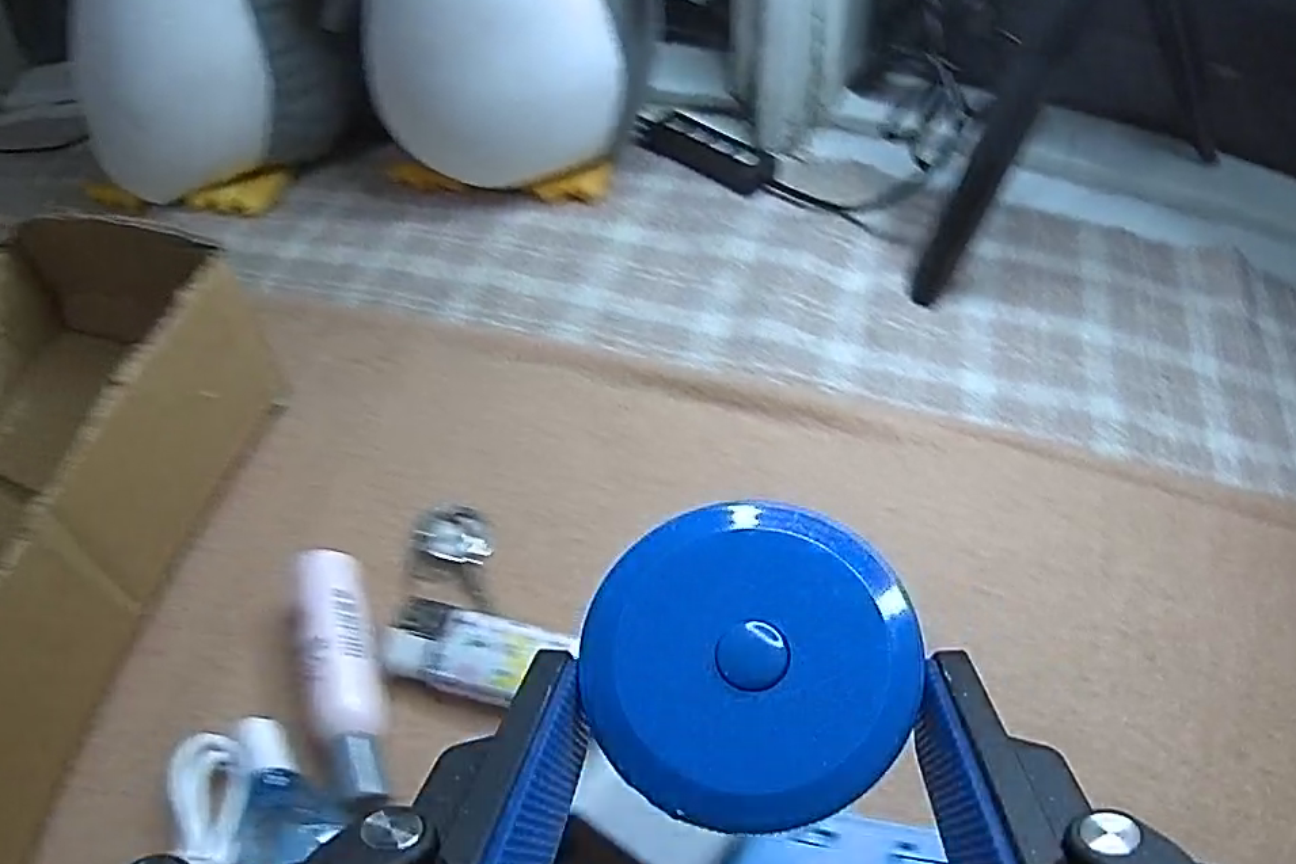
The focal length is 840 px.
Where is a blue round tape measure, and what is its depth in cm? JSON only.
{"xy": [747, 654], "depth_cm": 10.6}
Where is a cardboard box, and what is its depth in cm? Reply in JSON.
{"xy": [114, 452], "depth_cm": 18.3}
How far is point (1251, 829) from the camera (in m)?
0.186
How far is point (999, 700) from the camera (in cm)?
21.3
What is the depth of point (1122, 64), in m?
0.350
